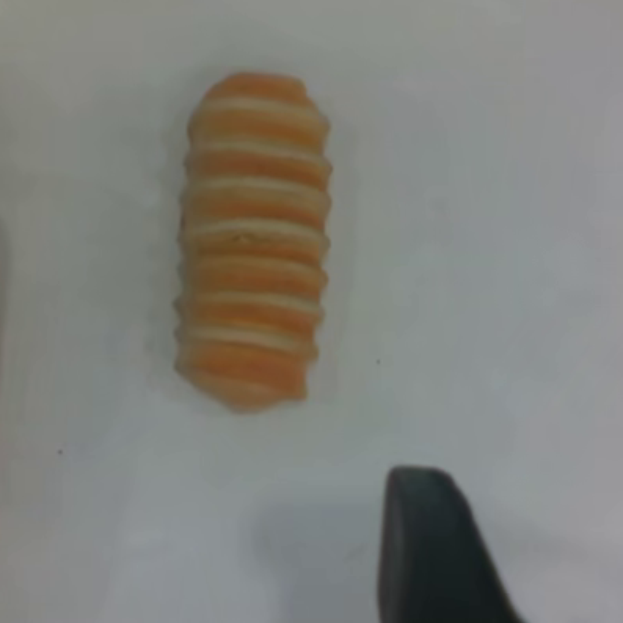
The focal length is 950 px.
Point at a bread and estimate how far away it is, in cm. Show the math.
Position in the image: (253, 240)
Endpoints: (247, 409), (262, 73)
Span in the image = √((262 − 247)² + (409 − 73)²) = 336 px
Real span ≈ 14.8 cm
Distance = focal length × real span / span in the image = 950 × 14.8 / 336 = 41.8 cm
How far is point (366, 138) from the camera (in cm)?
44.9
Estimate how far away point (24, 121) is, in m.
0.45
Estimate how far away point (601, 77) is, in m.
0.46
